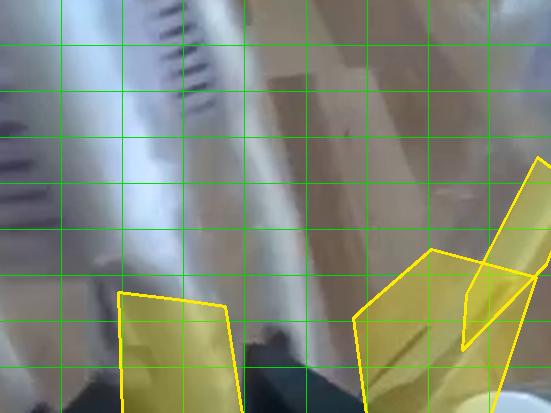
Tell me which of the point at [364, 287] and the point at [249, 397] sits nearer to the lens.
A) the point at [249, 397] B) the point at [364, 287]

A

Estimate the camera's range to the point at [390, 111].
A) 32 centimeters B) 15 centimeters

A

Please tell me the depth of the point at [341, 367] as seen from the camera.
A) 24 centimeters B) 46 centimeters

A

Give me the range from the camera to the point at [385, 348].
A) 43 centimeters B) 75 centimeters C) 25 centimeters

C

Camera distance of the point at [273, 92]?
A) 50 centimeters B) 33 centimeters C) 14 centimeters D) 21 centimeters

B

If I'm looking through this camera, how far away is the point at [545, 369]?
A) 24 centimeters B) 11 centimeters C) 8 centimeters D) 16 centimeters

A

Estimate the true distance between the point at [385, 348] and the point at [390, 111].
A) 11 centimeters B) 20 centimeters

A

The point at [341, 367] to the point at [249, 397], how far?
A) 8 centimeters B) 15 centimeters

B

